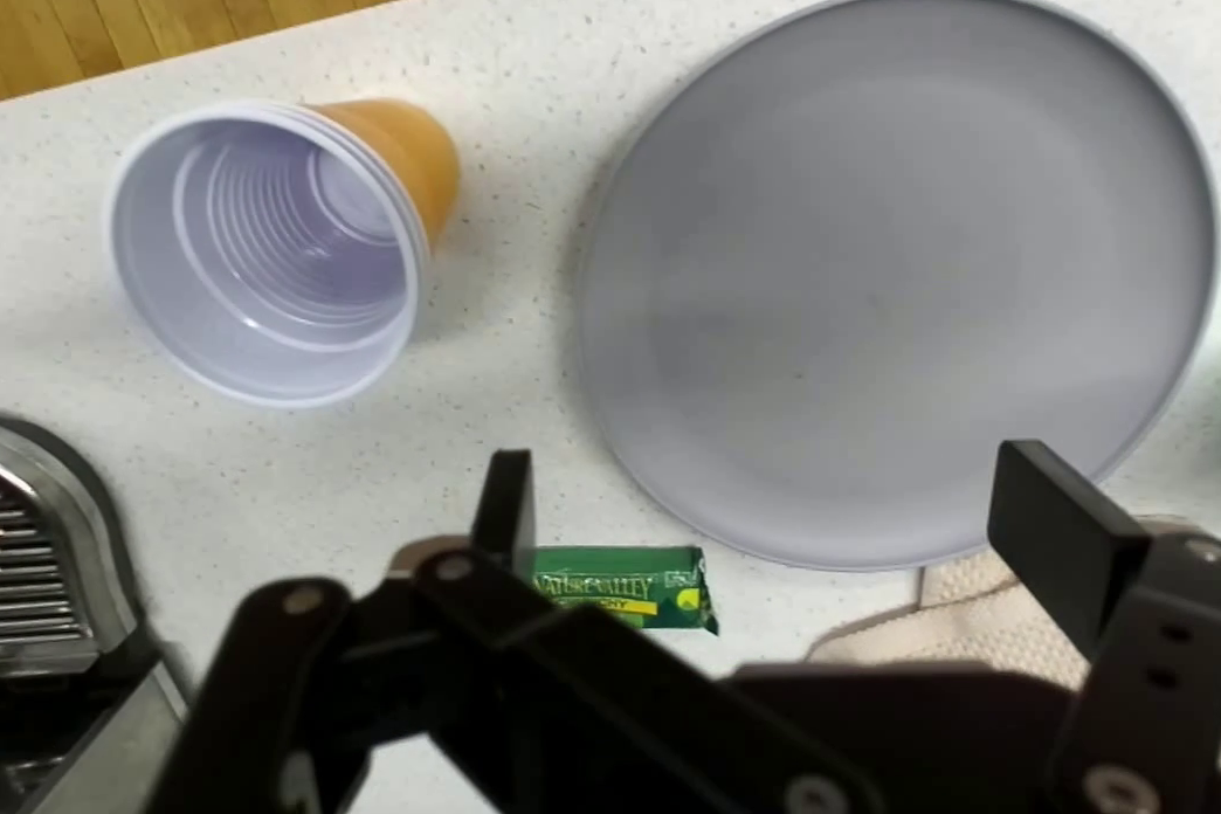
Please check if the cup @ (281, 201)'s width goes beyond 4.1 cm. yes
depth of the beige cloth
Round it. about 43 cm
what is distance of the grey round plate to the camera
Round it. about 37 cm
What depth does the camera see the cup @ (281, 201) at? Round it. about 32 cm
